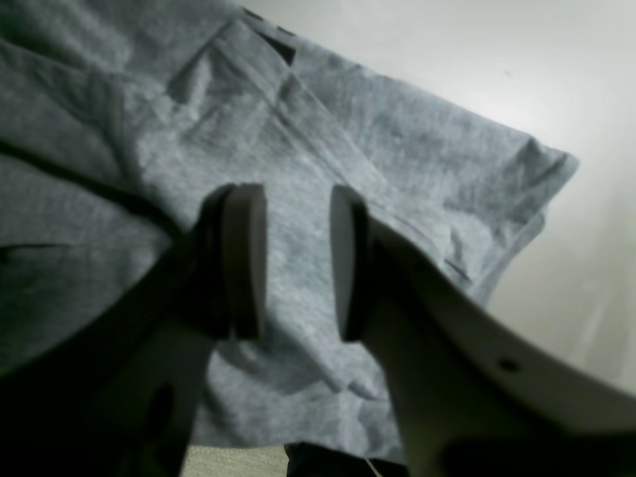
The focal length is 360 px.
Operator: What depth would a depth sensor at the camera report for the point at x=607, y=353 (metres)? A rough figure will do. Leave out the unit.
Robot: 0.31
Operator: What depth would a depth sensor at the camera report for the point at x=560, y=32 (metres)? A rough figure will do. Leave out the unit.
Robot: 0.26
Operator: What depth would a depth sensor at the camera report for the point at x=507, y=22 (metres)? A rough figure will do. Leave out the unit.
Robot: 0.25
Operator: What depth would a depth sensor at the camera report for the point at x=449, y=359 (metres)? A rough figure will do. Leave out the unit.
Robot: 0.06
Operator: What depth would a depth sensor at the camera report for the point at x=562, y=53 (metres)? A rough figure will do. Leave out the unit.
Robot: 0.27
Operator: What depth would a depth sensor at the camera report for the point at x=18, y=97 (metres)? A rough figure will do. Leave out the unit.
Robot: 0.16
